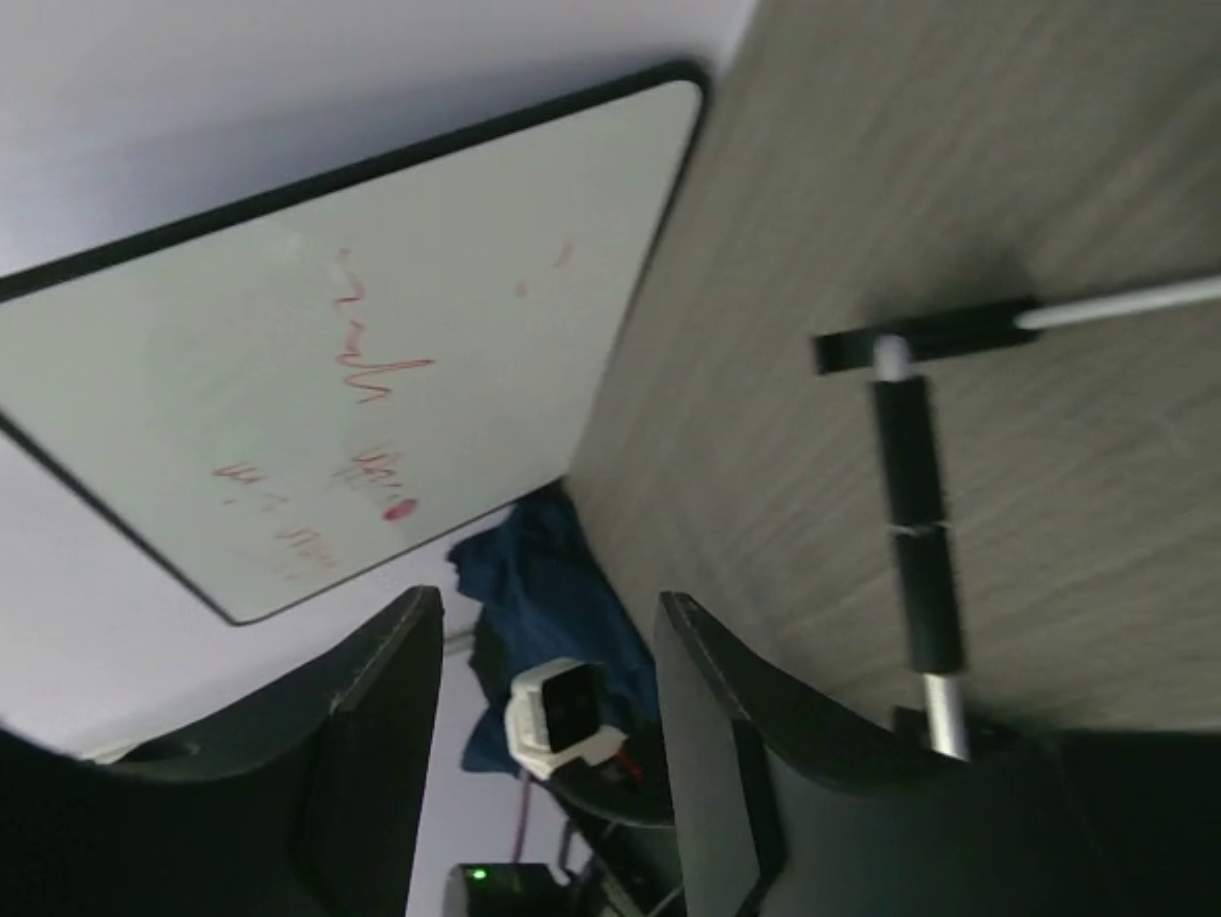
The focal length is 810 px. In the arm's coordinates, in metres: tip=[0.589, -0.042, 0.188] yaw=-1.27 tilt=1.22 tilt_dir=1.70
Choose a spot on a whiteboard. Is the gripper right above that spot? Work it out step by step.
Whiteboard: at (290, 383)
Going straight down, the gripper lands at: (1184, 419)
Gap right in the image ≈ -0.230 m
Gap up in the image ≈ -0.088 m (as if seen from straight overhead; perspective puts the point's pixel above the landing spot)
Image right, in the arm's axes = (cos(yaw), sin(yaw)) = (cos(-1.27), sin(-1.27)) = (0.296, -0.955)
Image up, in the arm's axes = (-sin(yaw), cos(yaw)) = (0.955, 0.296)
Move = gap right × image right + gap up × image up = -0.230 × (0.296, -0.955) + (-0.088) × (0.955, 0.296) = (-0.152, 0.194) m
New position = tip + move = (0.589, -0.042) + (-0.152, 0.194) = (0.437, 0.152) m
Length of the move = √((-0.152)² + 0.194²) = 0.246 m
Lined up (within 0.02 m)? 0.246 ≥ 0.02, so no
